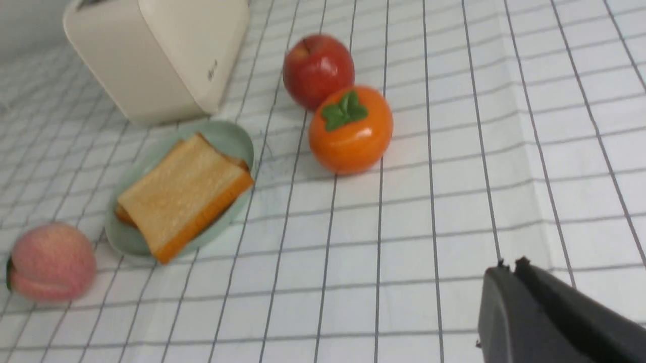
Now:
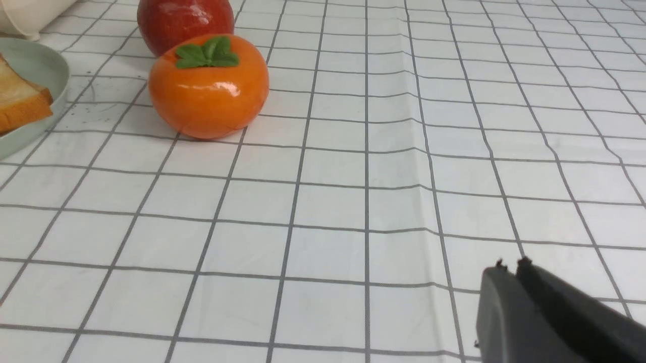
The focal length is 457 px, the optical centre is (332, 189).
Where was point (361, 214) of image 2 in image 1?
[488, 215]
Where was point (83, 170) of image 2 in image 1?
[284, 217]
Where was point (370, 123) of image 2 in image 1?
[482, 123]
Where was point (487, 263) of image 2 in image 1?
[600, 242]
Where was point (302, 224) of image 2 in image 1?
[442, 233]
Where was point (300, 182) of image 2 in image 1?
[433, 196]
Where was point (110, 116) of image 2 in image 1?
[287, 167]
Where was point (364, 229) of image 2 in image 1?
[492, 228]
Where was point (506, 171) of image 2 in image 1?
[613, 146]
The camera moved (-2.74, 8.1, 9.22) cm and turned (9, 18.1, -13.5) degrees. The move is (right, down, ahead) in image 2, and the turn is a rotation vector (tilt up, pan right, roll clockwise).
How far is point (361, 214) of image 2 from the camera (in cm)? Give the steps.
Match in image 1: (488, 215)
Lens distortion: small
Corrected for the turn = (488, 215) rotated by (-9, -18.1, 13.5) degrees = (323, 303)
Shift in y = 303 - 214 = 89 px
Pixels from centre = 303 - 189 = 114 px
Depth = (focal length · move down - pixels from centre · move ahead) / shift = (457 · 8.1 - 114 · 9.22) / 89 = (3701.7 - 1051.08) / 89 = 2650.62 / 89 = 29.8 cm
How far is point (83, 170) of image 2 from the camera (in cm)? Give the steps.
Match in image 1: (284, 217)
Lens distortion: small
Corrected for the turn = (284, 217) rotated by (-9, -18.1, 13.5) degrees = (111, 264)
Shift in y = 264 - 170 = 94 px
Pixels from centre = 264 - 189 = 75 px
Depth = (focal length · move down - pixels from centre · move ahead) / shift = (457 · 8.1 - 75 · 9.22) / 94 = (3701.7 - 691.5) / 94 = 3010.2 / 94 = 32.0 cm
